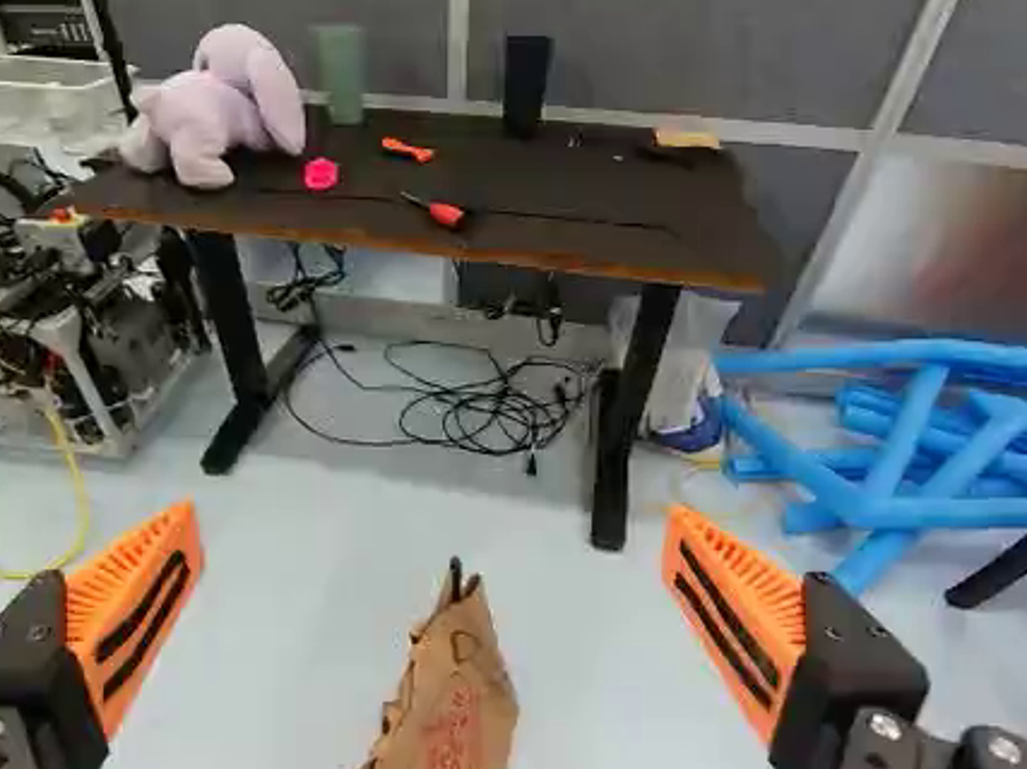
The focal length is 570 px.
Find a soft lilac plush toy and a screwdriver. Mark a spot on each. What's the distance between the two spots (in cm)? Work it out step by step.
Soft lilac plush toy: at (236, 99), depth ≈ 86.4 cm
Screwdriver: at (446, 215), depth ≈ 81.5 cm
Gap across the image ≈ 37.0 cm
Depth gap = 86.4 − 81.5 = 4.9 cm
Total distance = √(gap across the image² + depth gap²) = √(37.0² + 4.9²) = 37.3 cm
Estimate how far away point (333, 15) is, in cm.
118.8
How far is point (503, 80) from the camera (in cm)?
120.4
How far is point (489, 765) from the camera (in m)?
0.782
